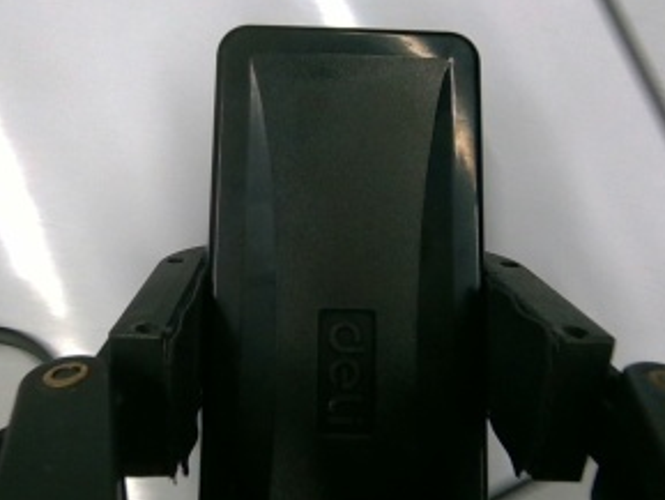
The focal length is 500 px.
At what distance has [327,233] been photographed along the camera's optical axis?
3.05 inches

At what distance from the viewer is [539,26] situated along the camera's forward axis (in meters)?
0.13

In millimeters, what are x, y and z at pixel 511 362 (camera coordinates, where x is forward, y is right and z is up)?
(74, 25, -16)

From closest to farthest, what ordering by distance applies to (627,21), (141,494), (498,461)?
(141,494) → (498,461) → (627,21)

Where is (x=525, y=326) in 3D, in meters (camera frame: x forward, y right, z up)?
(0.071, 0.026, -0.010)

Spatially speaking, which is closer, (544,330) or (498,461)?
(544,330)

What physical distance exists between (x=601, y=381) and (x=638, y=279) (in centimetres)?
7.7

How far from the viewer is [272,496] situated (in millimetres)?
74

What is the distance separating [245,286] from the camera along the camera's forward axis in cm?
7.6

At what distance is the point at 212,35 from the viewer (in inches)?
4.66

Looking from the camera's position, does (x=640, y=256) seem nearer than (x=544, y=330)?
No

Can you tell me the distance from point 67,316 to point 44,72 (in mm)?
57

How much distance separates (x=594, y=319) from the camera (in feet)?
0.42

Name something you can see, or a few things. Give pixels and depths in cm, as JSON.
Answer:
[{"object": "black rectangular eraser", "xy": [346, 256], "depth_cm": 7.7}]

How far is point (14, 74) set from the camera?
10.9 centimetres

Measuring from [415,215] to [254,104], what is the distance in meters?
0.03

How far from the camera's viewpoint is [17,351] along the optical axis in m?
0.10

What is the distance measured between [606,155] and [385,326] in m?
0.09
